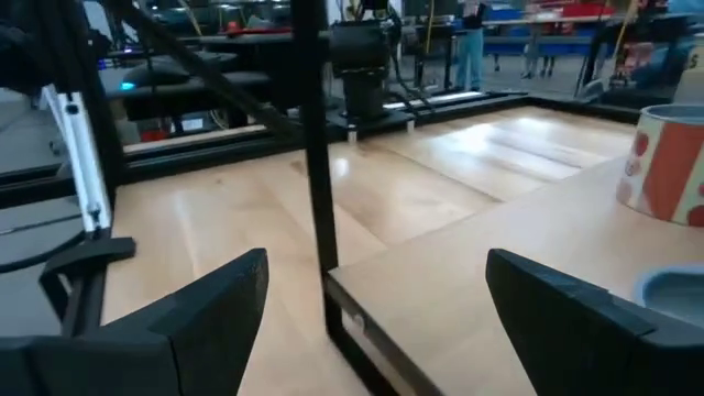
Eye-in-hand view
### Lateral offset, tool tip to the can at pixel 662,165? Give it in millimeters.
165 millimeters to the right

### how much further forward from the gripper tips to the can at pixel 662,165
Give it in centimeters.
Roughly 9.7 centimeters

